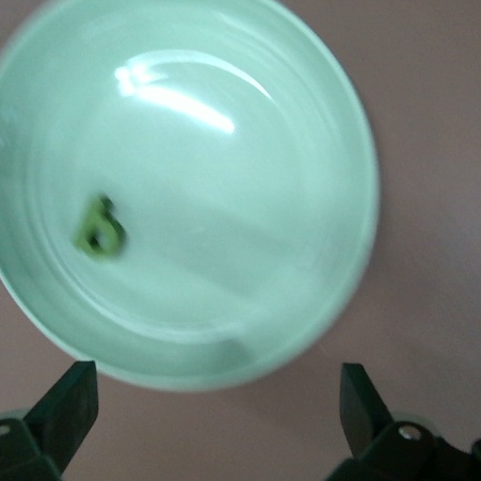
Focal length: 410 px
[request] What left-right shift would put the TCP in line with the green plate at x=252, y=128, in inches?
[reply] Should be 0.6 in right.
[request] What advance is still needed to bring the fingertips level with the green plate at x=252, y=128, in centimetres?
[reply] It's 5.2 cm.
